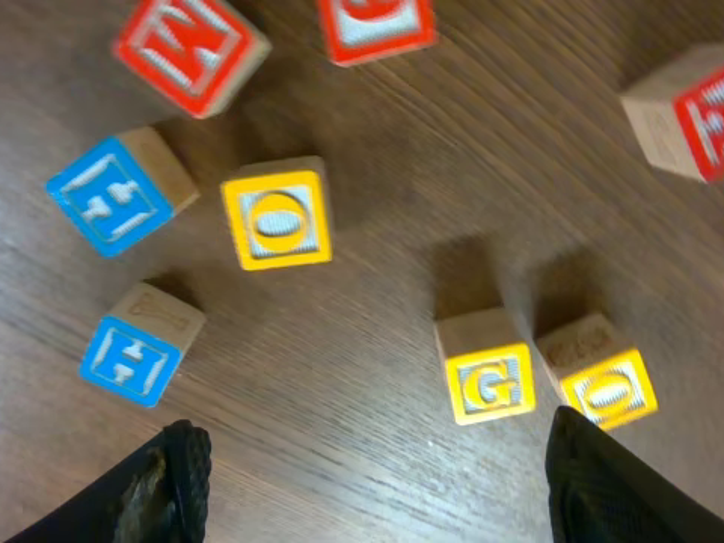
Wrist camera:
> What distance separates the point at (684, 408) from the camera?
0.223 meters
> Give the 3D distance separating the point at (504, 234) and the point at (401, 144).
0.054 meters
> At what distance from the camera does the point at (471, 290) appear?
0.200 meters
